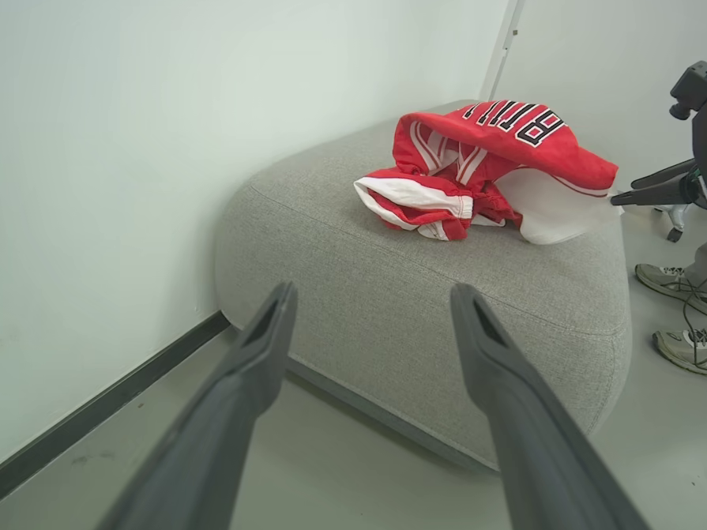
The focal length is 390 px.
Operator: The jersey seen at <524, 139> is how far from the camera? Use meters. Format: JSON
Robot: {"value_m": 0.390}
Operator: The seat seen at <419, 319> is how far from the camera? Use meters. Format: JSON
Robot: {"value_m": 0.445}
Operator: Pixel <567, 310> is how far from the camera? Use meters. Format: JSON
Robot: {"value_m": 0.410}
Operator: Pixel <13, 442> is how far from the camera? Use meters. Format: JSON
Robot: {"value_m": 0.450}
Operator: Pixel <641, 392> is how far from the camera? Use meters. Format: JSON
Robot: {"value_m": 0.767}
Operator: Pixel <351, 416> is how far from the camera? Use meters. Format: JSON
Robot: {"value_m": 0.633}
